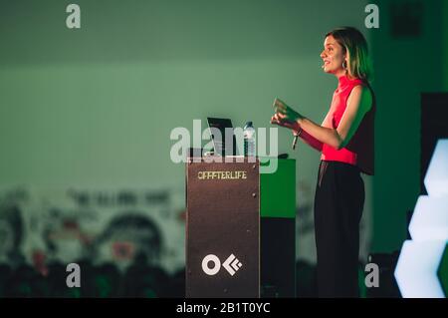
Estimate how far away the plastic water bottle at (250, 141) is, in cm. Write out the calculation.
Endpoints: (249, 121), (249, 158)
Real size ≈ 21.4 cm
Apparent size = 158 - 121 = 37 px
Focal length ≈ 1560 px
Depth = focal length * real size / apparent size = 1560 * 21.4 / 37 = 902.3 cm
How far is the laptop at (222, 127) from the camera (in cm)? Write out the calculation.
Endpoints: (213, 117), (223, 156)
Real size ≈ 23.1 cm
Apparent size = sqrt((223 - 213)^2 + (156 - 117)^2) = 40 px
Depth = focal length * real size / apparent size = 1560 * 23.1 / 40 = 900.9 cm
